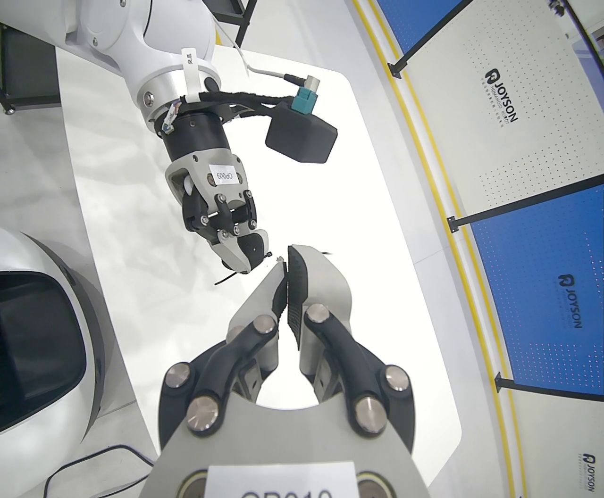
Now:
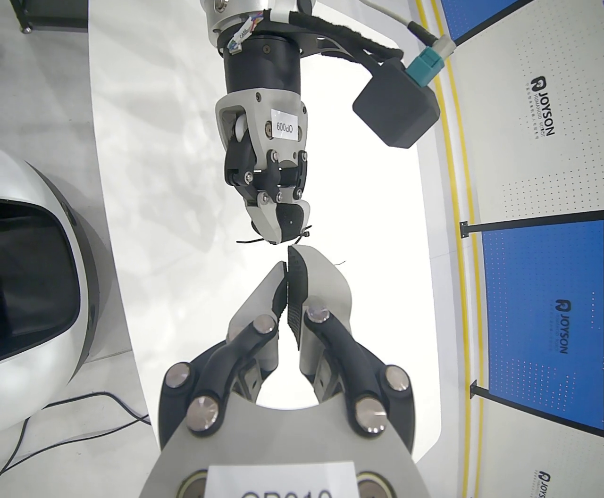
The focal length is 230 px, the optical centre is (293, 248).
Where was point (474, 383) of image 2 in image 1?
[498, 375]
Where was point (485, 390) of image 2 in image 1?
[511, 380]
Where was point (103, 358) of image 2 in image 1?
[114, 411]
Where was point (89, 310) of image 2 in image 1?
[95, 363]
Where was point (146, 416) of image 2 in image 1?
hidden
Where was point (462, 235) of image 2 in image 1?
[452, 229]
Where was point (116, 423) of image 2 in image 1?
[135, 475]
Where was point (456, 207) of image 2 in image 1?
[440, 205]
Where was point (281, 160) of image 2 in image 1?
[229, 201]
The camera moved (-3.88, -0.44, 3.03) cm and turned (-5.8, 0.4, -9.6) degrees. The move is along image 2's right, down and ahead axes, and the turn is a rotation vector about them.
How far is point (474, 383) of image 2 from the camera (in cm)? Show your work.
In image 1: (498, 375)
Lens distortion: too large to triangulate
Depth by eye ≈ 171.1 cm
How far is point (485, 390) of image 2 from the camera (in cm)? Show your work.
In image 1: (511, 380)
Lens distortion: too large to triangulate
Depth by eye ≈ 168.0 cm
